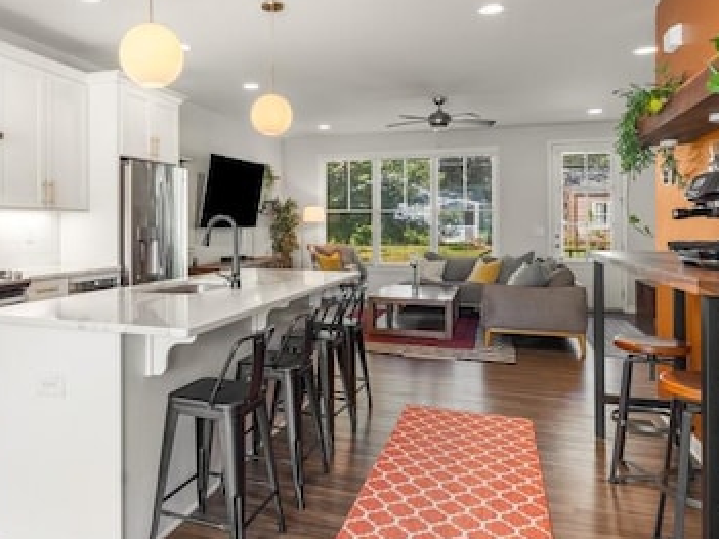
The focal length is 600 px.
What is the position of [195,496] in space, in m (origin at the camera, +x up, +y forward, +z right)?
(-1.03, 2.71, -0.75)

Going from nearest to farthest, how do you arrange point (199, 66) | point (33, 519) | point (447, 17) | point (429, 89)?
point (33, 519)
point (447, 17)
point (199, 66)
point (429, 89)

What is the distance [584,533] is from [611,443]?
1.19 m

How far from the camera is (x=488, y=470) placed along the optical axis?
3.23m

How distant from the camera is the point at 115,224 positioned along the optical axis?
186 inches

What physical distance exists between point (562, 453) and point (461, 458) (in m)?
0.58

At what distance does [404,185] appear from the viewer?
972 cm

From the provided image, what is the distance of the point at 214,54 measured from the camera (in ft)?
16.3

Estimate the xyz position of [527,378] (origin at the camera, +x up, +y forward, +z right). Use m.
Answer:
(-0.86, 5.17, 1.32)

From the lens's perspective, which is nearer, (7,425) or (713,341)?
(713,341)

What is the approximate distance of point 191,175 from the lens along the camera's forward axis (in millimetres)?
6964

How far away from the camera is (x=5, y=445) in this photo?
2.24 m

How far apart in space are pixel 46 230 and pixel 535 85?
5117 millimetres

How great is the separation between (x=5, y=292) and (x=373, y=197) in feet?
22.7

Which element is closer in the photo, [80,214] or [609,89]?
[80,214]

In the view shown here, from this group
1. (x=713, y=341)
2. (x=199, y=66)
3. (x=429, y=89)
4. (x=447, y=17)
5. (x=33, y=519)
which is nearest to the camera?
(x=713, y=341)

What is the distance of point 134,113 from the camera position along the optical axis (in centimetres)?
495

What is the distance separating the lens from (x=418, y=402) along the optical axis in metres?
4.37

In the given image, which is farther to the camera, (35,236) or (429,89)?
(429,89)

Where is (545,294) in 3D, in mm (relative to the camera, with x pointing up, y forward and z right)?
(-216, 6156, 1757)

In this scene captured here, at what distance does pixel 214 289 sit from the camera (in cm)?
317

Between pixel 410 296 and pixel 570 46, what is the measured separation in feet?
9.45

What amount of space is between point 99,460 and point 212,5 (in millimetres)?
3031
